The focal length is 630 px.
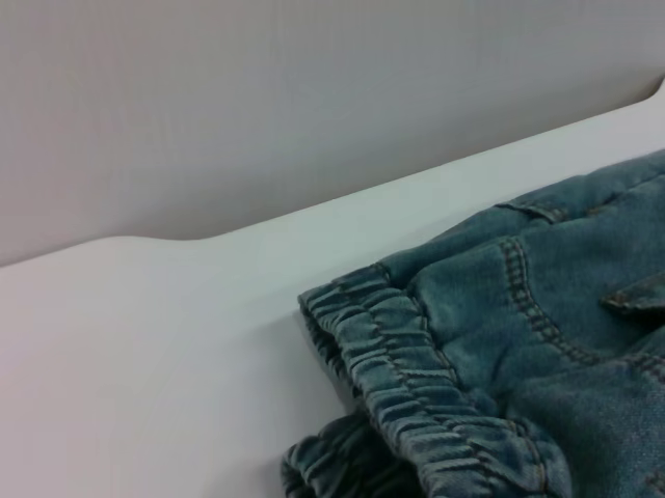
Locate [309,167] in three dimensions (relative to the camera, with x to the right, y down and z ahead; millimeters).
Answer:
(-10, -52, 384)

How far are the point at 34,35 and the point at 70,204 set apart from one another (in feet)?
0.318

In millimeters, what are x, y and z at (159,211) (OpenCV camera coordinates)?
(-94, -23, 360)

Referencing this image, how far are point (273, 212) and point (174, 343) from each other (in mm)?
121

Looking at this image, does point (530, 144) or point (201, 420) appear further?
point (530, 144)

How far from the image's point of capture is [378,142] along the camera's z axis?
15.53 inches

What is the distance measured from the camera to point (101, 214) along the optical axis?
0.347m

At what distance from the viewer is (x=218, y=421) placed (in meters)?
0.277

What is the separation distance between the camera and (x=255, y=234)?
35.7 centimetres

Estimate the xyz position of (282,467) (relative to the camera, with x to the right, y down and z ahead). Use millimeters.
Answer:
(-18, 86, 254)

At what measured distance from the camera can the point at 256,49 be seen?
0.310m

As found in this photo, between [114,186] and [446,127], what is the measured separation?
0.686 ft

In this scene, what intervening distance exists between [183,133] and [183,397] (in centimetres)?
13.5

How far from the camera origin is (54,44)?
269 millimetres

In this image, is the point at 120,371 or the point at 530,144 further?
the point at 530,144

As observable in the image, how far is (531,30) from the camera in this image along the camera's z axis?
1.274 feet

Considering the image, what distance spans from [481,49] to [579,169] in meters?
0.093

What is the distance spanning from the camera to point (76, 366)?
0.299 metres

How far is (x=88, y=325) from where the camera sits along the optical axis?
31.6 cm

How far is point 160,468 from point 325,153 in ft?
0.663
